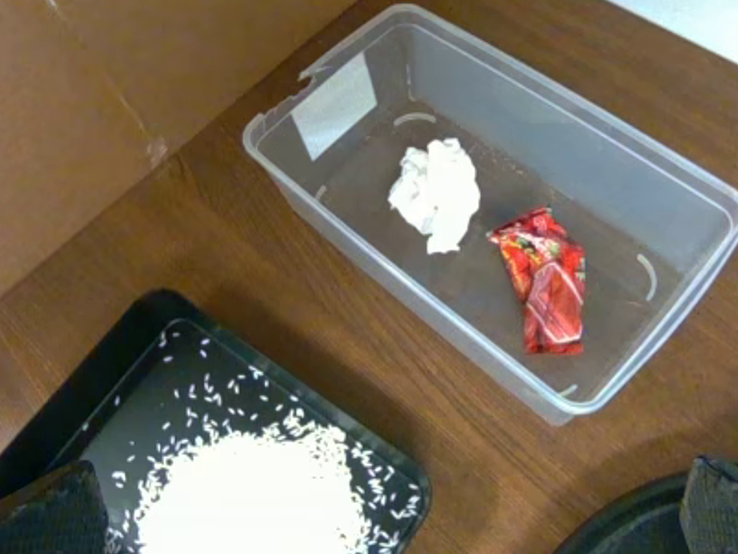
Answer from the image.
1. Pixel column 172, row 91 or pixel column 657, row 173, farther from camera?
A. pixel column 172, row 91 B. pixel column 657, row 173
A. pixel column 172, row 91
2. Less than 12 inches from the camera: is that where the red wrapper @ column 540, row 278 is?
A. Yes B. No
B. No
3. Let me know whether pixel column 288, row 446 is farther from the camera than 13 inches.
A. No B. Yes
B. Yes
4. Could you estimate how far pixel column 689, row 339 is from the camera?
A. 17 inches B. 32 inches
A. 17 inches
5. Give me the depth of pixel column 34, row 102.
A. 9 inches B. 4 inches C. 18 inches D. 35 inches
C. 18 inches
